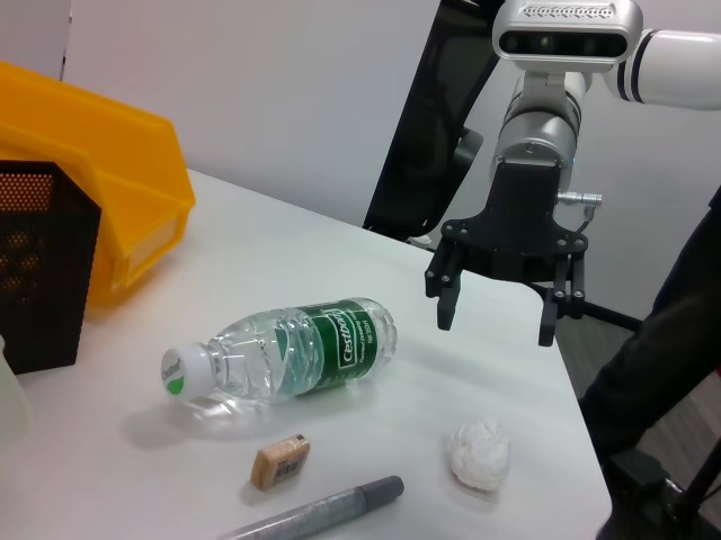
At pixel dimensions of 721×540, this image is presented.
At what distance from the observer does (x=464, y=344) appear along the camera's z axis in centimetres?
64.0

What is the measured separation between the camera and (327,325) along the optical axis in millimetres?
465

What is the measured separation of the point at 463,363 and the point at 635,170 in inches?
89.65

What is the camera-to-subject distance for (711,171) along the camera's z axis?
8.476ft

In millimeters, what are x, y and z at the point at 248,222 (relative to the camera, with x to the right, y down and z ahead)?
(-113, -55, 743)

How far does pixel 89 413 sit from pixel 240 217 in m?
0.38

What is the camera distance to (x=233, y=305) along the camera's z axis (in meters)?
0.57

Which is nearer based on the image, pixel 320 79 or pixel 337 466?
pixel 337 466

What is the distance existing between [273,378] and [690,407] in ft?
7.56

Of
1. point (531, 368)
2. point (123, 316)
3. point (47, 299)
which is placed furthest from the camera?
point (531, 368)

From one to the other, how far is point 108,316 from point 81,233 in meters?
0.12

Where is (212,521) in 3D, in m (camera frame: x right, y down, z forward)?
(-0.073, 0.130, 0.360)

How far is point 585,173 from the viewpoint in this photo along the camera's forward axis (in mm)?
2636

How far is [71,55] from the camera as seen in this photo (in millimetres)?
806

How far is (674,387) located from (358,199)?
960mm

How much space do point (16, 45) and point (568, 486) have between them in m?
0.67

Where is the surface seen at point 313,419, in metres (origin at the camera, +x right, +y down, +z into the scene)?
(-0.026, 0.100, 0.465)

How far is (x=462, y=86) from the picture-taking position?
2215mm

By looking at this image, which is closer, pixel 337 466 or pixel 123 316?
pixel 337 466

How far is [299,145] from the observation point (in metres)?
0.85

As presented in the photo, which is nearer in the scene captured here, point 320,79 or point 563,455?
point 563,455

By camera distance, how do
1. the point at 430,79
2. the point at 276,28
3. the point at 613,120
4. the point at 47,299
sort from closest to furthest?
the point at 47,299 → the point at 276,28 → the point at 430,79 → the point at 613,120

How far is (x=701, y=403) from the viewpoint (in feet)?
7.94
